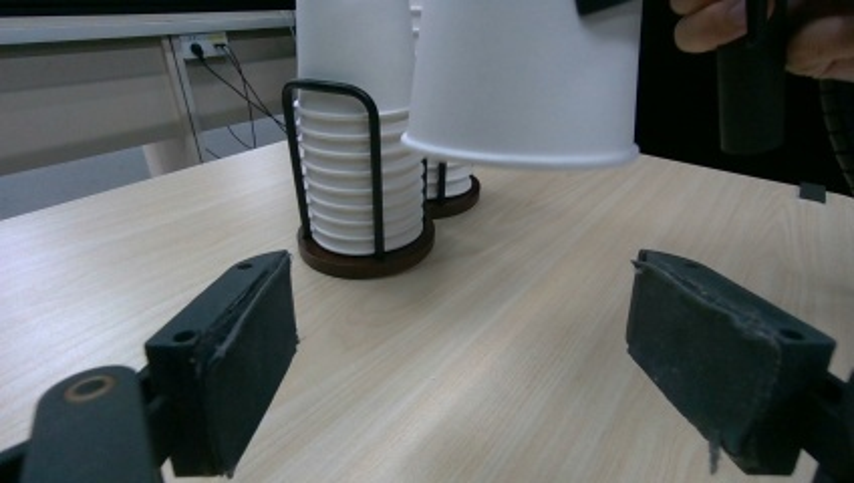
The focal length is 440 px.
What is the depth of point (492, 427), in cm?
20.0
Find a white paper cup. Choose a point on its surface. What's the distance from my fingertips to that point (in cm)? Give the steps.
Where the fingertips would meet: pixel (466, 265), depth ≈ 11.2 cm
White paper cup: pixel (522, 95), depth ≈ 13.4 cm
Ahead = object depth - fingertip depth = 13.4 - 11.2 = 2.2 cm
Right of the fingertips ≈ 1.9 cm
Down from the fingertips ≈ -5.1 cm
Straight-line distance = sqrt(ahead^2 + right^2 + down^2) = sqrt(2.2^2 + 1.9^2 + (-5.1)^2) = 5.9 cm
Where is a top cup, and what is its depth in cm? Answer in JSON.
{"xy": [353, 35], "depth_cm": 23.9}
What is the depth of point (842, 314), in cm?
26.9
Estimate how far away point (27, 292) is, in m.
0.285
